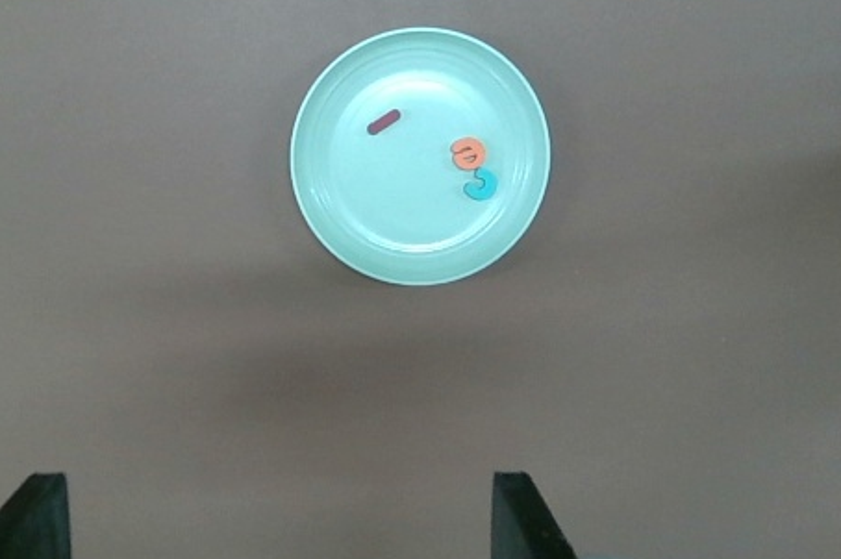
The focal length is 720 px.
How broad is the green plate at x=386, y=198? 19.6 centimeters
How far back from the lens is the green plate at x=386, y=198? 57.1 centimeters
